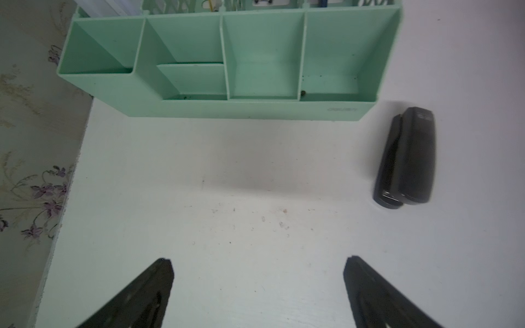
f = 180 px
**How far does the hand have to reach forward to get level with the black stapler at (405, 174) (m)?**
0.091 metres

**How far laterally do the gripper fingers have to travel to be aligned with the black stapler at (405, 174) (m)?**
Right 0.141 metres

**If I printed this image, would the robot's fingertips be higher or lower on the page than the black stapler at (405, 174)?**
Lower

